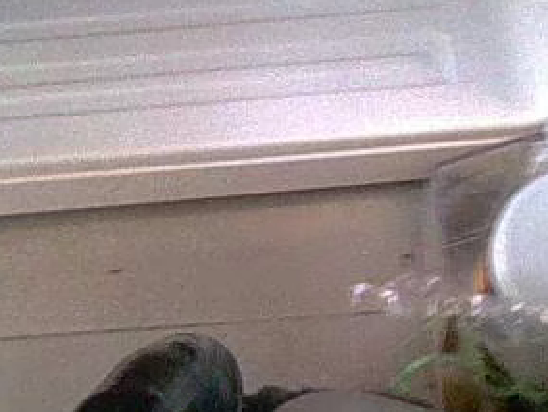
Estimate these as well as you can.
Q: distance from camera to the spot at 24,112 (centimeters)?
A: Estimated at 47.3 cm.
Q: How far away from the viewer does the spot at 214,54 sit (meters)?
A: About 0.465 m.
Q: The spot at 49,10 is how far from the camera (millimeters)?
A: The camera is 487 mm from the spot at 49,10.
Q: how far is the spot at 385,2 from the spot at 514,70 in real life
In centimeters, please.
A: approx 8.4 cm
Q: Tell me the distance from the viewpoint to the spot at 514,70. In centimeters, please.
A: The spot at 514,70 sits about 43.8 cm away.
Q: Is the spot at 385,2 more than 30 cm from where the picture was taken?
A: yes
